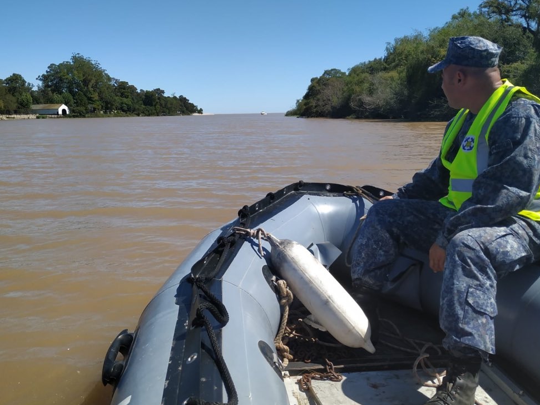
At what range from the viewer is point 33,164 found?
974 centimetres

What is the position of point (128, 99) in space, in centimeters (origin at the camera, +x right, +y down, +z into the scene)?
(-2347, -1698, 7388)

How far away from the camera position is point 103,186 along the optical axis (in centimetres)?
724

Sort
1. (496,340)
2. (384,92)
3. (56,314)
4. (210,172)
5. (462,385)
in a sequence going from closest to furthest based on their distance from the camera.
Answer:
1. (462,385)
2. (496,340)
3. (56,314)
4. (210,172)
5. (384,92)

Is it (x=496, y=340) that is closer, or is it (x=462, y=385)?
(x=462, y=385)

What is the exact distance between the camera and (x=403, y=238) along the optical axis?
2.14 m

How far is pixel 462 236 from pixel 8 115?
61.1 meters

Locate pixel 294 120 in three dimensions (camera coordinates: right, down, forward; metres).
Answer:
(2.29, -7.68, 41.92)

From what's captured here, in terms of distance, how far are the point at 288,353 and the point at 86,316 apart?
1763 millimetres

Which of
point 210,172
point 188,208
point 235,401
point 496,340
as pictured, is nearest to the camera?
point 235,401

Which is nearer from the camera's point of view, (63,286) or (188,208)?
(63,286)

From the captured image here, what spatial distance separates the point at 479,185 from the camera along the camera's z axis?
1.71 metres

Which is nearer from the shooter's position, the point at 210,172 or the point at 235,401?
the point at 235,401

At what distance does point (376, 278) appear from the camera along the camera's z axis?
2144 millimetres

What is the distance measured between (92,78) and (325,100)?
43507mm

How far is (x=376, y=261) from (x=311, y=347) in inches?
20.0

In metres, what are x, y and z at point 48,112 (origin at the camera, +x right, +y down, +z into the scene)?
(-30.04, -12.19, 60.49)

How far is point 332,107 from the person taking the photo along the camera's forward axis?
144ft

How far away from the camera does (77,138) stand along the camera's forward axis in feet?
57.1

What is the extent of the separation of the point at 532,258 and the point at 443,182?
2.28 feet

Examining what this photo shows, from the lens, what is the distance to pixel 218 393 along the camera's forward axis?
119 centimetres

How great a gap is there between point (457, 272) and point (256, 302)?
778 mm

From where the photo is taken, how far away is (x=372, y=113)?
3465cm
